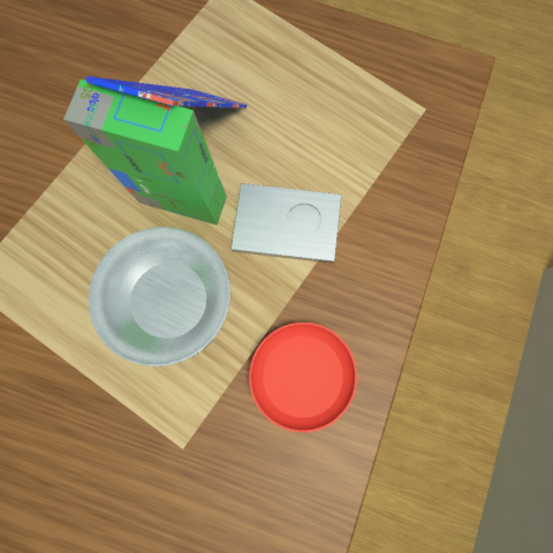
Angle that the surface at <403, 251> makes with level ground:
0 deg
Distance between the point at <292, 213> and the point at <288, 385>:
168 mm
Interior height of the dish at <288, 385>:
18 mm
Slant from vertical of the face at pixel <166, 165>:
0 deg
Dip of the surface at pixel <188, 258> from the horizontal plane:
31 deg
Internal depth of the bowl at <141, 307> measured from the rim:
32 mm
